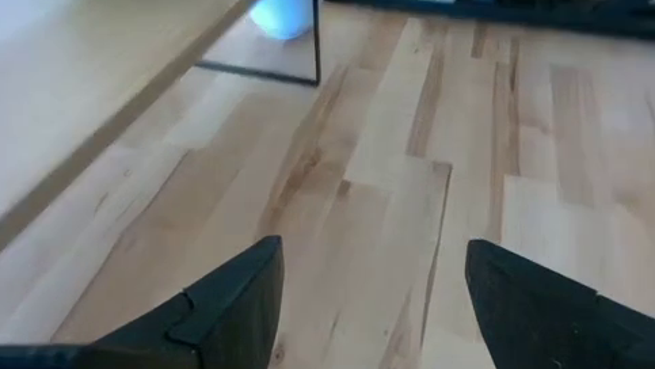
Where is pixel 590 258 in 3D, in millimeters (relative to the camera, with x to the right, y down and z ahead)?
(190, 53, 311)

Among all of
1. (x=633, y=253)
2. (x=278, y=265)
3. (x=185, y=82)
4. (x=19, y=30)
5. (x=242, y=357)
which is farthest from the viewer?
(x=185, y=82)

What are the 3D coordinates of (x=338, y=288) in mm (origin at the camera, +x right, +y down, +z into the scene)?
(7, 71, 300)

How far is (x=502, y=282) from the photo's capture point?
0.284 feet

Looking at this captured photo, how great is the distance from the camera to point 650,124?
0.412m

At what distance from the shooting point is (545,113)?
0.426 meters

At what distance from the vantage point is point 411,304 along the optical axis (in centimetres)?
29.1

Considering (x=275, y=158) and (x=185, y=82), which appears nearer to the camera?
(x=275, y=158)

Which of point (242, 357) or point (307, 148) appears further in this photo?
point (307, 148)

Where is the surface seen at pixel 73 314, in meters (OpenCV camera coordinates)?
(-0.167, 0.085, 0.292)

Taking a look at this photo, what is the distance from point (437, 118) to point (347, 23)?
0.211 m

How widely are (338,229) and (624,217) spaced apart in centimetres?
22.4

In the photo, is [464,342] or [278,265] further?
[464,342]

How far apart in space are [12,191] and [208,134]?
9.86 inches

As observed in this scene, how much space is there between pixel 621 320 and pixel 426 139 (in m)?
0.349

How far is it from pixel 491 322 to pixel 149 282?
269mm

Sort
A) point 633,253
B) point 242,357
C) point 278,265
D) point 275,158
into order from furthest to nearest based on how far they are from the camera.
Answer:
point 275,158, point 633,253, point 278,265, point 242,357

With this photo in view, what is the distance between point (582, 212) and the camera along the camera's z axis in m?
0.340

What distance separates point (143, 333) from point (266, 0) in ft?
1.640

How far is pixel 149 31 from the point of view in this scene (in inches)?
9.95

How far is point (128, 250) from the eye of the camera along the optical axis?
0.326 m

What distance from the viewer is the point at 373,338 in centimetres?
27.5

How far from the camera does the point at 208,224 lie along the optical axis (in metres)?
0.342
